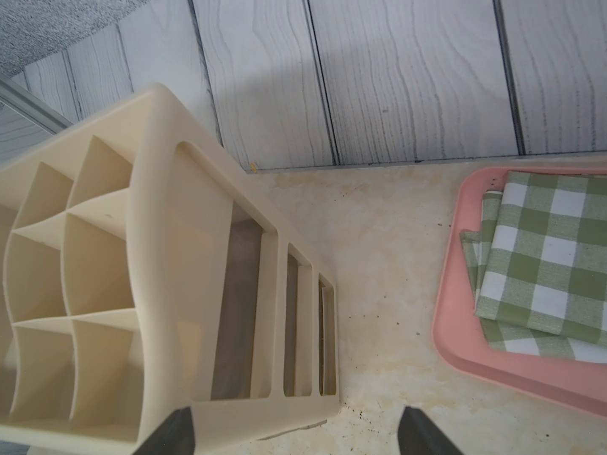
To set a cup down right next to the folded green checked cloth at (x=601, y=269), which side of the image should it go on, left or right? Answer: Right.
Turn this picture through a half turn: is the pink tray at (x=469, y=356) then on the right or left of it? Answer: Left.
In standard image coordinates, is the x value of the folded green checked cloth at (x=601, y=269) less than half the image width? Answer: No.
Splitting the image down the middle, would the left piece hold less or more of the pink tray at (x=469, y=356) than the right piece? Answer: Less.
